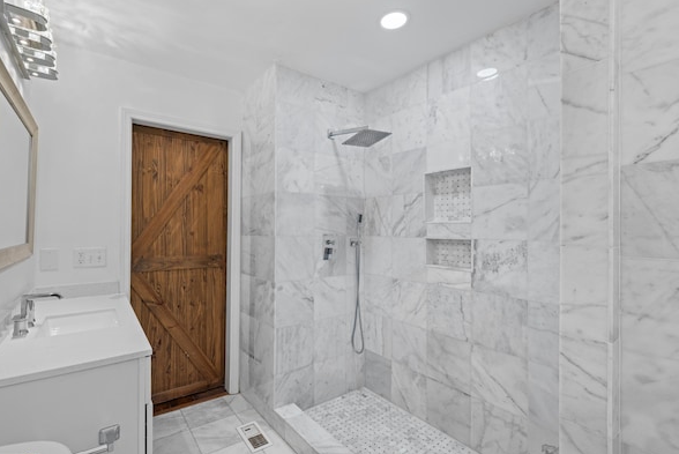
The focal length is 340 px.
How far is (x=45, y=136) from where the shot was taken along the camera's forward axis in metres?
1.99

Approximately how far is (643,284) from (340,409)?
79.0 inches

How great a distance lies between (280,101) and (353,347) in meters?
1.92

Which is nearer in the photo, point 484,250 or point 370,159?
point 484,250

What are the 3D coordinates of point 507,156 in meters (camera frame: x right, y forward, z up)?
(0.91, 1.85, 0.38)

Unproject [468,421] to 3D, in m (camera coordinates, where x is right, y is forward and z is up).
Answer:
(0.76, 2.00, -1.15)

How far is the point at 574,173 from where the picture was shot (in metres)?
1.17

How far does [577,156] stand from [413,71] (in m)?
1.54

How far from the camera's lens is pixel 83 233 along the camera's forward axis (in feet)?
6.88

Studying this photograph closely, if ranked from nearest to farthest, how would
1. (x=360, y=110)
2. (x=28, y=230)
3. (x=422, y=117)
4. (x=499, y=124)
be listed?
(x=28, y=230), (x=499, y=124), (x=422, y=117), (x=360, y=110)

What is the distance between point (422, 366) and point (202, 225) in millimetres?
1909

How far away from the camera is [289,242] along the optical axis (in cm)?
234

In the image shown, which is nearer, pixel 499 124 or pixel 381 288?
pixel 499 124

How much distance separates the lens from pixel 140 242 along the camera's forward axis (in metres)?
2.36

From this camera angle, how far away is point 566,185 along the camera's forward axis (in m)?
1.19

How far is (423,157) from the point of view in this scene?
2.32 m

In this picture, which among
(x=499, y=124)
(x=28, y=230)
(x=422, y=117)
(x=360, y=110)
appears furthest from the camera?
(x=360, y=110)

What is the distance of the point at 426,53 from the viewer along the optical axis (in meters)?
2.20

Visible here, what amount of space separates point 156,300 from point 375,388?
178 cm

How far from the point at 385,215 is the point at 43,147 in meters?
2.20

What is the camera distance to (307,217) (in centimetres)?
243

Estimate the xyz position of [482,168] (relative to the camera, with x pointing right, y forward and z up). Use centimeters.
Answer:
(82, 196, 34)

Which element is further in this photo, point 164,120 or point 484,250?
point 164,120
